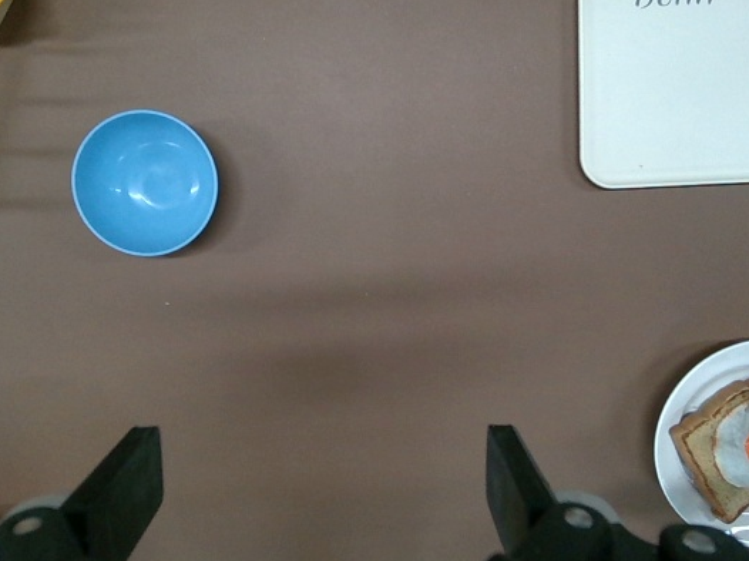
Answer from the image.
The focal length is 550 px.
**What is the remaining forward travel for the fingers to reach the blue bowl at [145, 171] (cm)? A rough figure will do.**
39cm ahead.

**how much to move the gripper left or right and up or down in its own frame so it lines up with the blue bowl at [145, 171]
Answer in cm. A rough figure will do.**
It's 20cm left and 8cm up.

